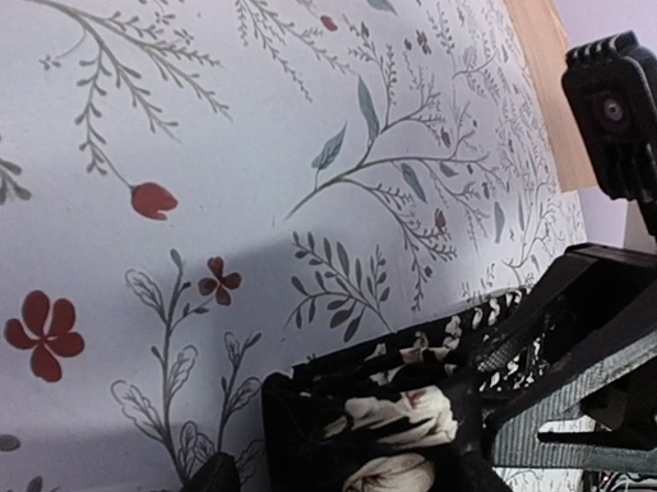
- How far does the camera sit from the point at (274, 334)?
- Approximately 11.8 cm.
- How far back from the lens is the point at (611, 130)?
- Roughly 12.2 cm.
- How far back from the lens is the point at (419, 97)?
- Depth: 21.1 cm.
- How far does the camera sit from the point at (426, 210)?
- I'd estimate 19.5 cm.
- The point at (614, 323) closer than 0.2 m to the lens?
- yes
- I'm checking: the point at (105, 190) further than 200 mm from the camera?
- no
